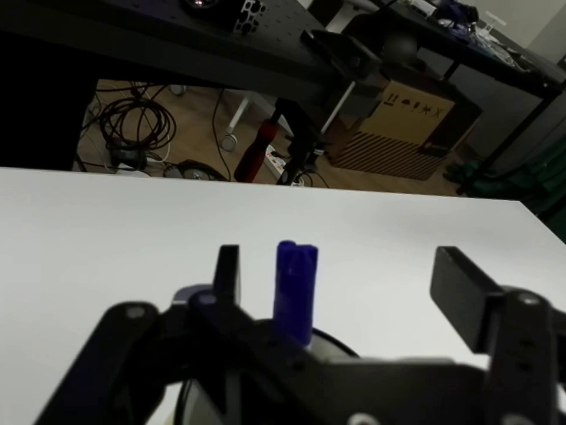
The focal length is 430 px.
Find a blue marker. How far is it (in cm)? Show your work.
Location: (296, 255)
Opposite edges: (275, 292), (313, 295)
Size in the image = sqrt((313 - 275)**2 + (295 - 292)**2) = 38 px
True size ~ 1.4 cm
Distance = focal length * true size / size in the image = 430 * 1.4 / 38 = 15.8 cm
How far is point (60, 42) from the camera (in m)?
0.316
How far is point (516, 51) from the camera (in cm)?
233.2
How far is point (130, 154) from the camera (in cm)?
142.4
